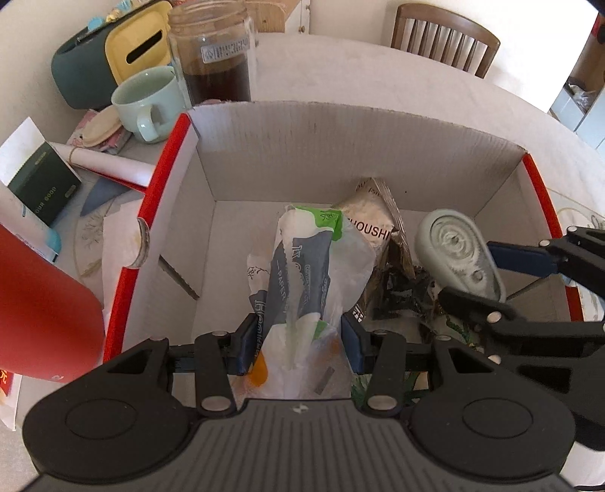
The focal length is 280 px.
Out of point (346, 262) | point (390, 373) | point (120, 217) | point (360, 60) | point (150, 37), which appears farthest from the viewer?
point (360, 60)

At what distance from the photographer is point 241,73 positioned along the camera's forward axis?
18.3 centimetres

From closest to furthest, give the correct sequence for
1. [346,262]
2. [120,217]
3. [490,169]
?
[346,262]
[490,169]
[120,217]

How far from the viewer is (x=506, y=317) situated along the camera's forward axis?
0.105m

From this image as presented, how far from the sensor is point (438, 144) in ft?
0.627

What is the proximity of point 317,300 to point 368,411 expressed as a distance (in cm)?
6.5

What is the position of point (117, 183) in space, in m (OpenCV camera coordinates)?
(-0.212, -0.080, 0.276)

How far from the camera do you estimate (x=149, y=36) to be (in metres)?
0.294

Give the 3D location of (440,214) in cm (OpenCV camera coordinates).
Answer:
(9.4, -2.5, 17.1)

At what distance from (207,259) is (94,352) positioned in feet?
0.436

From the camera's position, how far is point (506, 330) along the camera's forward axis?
0.319ft

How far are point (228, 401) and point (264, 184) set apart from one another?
0.678 feet

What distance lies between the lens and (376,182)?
0.219 metres

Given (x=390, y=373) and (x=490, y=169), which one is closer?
(x=390, y=373)

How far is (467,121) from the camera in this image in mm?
353

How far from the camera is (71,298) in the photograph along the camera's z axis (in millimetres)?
167

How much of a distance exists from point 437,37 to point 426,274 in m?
1.150

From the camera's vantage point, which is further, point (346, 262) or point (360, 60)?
point (360, 60)

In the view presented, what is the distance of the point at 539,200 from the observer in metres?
0.159

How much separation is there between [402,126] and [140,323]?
210 millimetres

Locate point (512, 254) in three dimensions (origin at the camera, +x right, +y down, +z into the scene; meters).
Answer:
(0.139, 0.002, 0.147)

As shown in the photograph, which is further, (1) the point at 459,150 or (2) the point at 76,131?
(2) the point at 76,131

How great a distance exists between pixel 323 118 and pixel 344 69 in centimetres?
29.7
